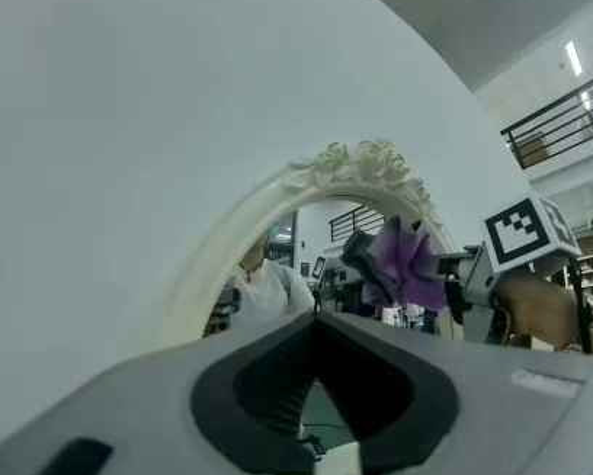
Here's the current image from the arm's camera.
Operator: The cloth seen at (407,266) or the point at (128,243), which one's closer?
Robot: point at (128,243)
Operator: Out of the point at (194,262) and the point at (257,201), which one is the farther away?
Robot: point at (257,201)
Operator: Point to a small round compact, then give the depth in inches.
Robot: not visible
